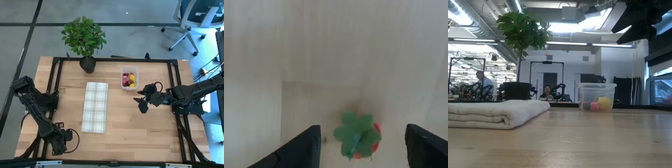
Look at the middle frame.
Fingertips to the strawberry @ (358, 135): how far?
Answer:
Around 0.8 inches to the strawberry @ (358, 135).
